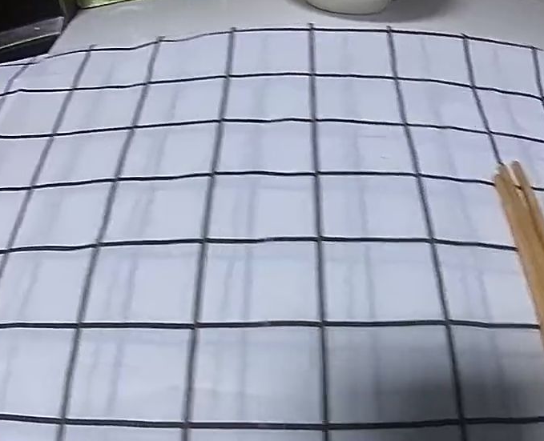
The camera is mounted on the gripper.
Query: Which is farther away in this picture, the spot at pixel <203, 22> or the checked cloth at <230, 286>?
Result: The spot at pixel <203, 22> is farther.
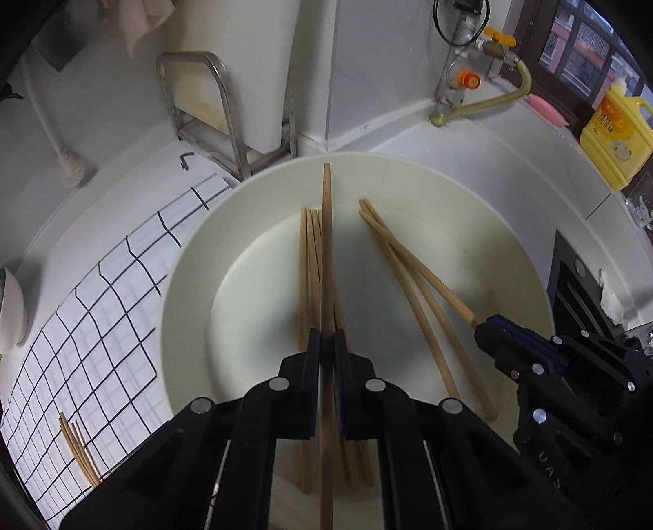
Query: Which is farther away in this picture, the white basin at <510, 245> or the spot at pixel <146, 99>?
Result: The spot at pixel <146, 99> is farther.
